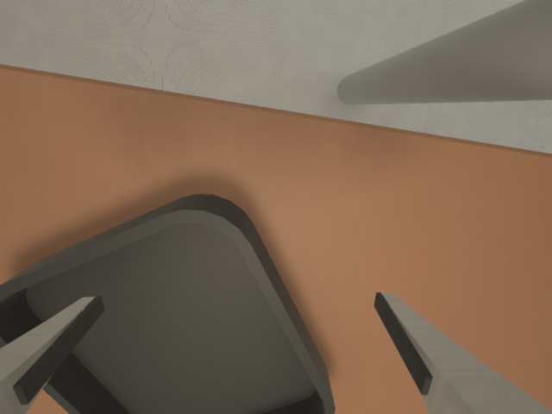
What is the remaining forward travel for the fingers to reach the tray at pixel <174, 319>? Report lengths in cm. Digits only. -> 6.5
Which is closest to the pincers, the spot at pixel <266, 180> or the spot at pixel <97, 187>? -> spot at pixel <266, 180>
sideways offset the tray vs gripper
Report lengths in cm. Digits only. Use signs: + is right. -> -5.3
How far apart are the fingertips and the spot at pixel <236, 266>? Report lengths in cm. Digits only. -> 7.0
